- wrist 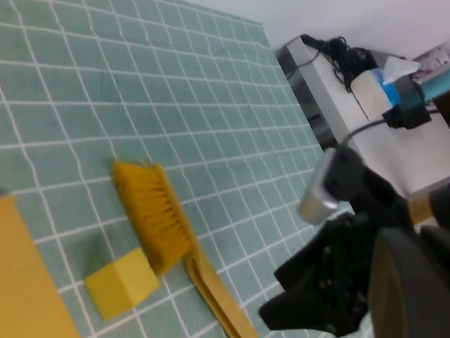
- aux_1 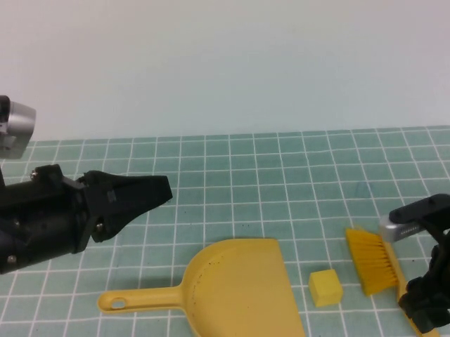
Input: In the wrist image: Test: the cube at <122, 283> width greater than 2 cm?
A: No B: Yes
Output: B
